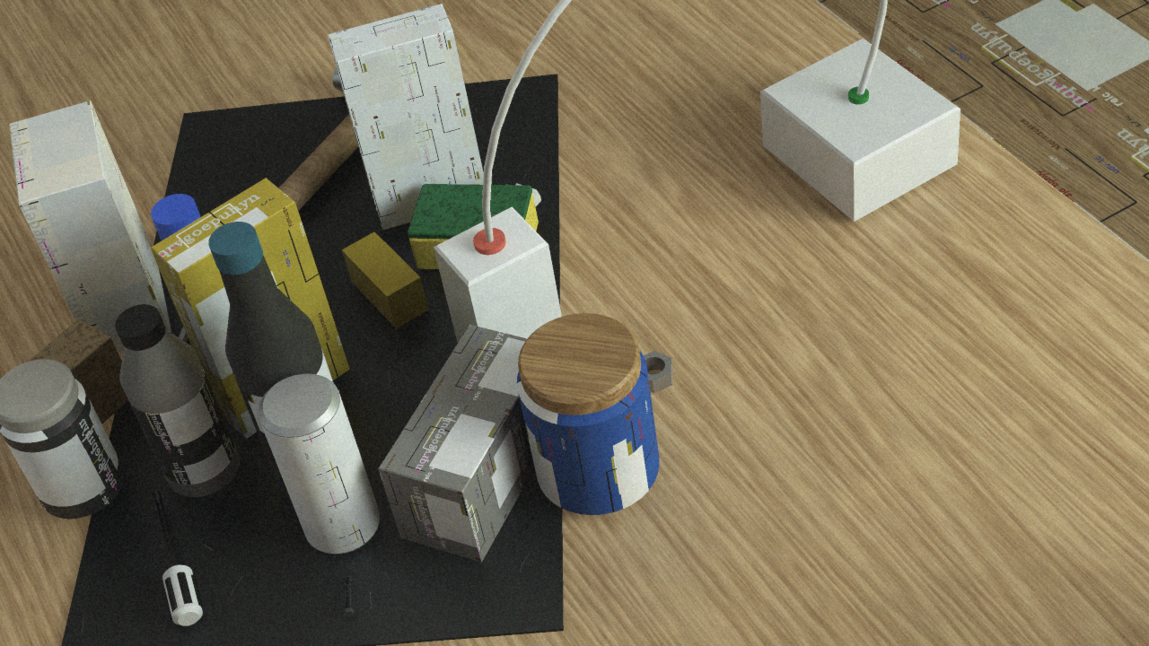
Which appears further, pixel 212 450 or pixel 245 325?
pixel 212 450

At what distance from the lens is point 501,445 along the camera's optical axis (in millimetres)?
1124

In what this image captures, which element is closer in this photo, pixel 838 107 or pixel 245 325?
pixel 245 325

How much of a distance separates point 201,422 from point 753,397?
38.8 cm

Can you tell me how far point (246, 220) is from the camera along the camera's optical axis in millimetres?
1145

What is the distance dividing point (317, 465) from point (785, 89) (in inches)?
19.90

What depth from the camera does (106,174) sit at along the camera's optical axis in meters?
1.22

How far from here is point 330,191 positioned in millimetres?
1421

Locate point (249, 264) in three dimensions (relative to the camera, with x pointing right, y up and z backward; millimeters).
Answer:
(-201, 36, -1046)

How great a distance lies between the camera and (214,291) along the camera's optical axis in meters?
1.15

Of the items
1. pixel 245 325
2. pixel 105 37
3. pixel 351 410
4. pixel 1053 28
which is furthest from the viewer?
pixel 1053 28

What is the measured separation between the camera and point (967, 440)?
1.16 metres

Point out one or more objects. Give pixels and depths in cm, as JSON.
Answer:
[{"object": "box", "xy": [84, 217], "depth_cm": 122.2}, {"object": "can", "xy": [320, 462], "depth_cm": 108.4}]

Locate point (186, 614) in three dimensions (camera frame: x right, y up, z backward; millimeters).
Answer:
(-257, -193, -1119)

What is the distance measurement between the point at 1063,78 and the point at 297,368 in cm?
161.5

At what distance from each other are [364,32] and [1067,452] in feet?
1.95

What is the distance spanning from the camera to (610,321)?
111.1 cm

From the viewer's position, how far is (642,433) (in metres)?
1.11
